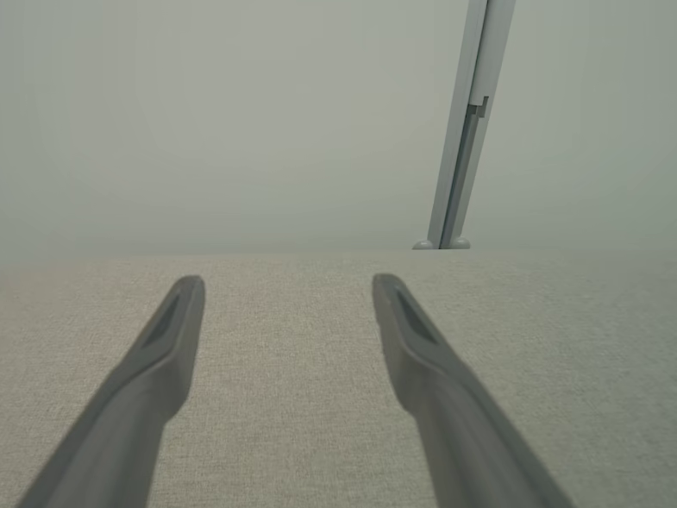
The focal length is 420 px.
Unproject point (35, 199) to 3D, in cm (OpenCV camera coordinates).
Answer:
(-50.6, -9.2, 65.5)

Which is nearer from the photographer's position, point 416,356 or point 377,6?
point 416,356

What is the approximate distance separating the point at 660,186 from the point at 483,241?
0.36 meters

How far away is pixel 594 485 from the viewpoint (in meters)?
0.24

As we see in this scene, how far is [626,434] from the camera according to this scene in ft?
0.91

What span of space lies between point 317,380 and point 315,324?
0.214 feet

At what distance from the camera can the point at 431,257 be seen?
1.627ft

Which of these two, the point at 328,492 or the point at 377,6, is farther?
the point at 377,6

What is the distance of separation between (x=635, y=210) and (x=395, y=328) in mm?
986

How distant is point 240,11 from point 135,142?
25.8 centimetres

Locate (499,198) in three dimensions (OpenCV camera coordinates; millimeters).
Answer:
(305, -105, 831)

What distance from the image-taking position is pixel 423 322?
3.58 inches

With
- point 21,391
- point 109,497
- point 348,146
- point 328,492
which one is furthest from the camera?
point 348,146

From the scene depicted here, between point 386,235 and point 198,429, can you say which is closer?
point 198,429

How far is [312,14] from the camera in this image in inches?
24.67

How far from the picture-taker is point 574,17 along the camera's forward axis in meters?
0.70

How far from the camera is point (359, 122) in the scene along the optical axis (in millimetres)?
711

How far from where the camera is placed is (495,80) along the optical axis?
729 mm

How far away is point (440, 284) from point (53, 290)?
1.263 ft

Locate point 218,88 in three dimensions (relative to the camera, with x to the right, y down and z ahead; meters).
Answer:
(-0.186, -0.259, 0.644)

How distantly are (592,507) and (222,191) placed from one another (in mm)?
637

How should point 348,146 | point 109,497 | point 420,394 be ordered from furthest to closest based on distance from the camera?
1. point 348,146
2. point 420,394
3. point 109,497

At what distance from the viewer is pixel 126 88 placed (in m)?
0.61
